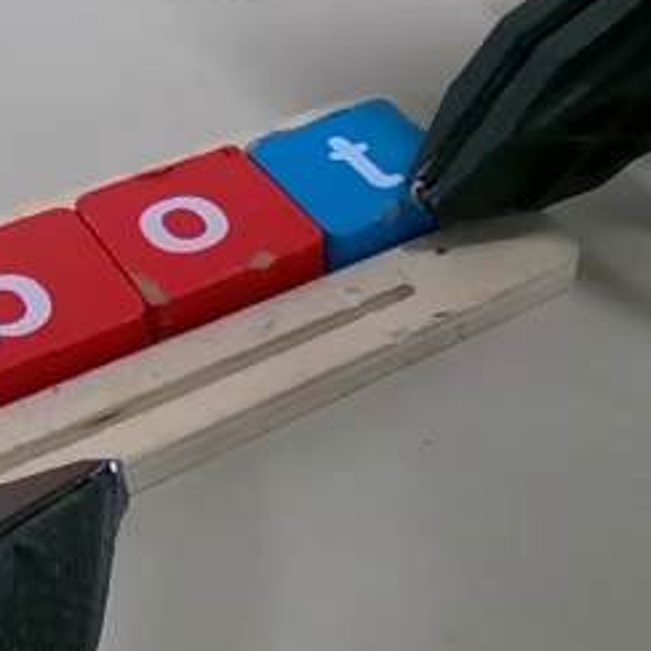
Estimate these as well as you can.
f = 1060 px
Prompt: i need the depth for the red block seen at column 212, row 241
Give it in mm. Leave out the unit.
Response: 161

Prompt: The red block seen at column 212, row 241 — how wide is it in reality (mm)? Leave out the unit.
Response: 29

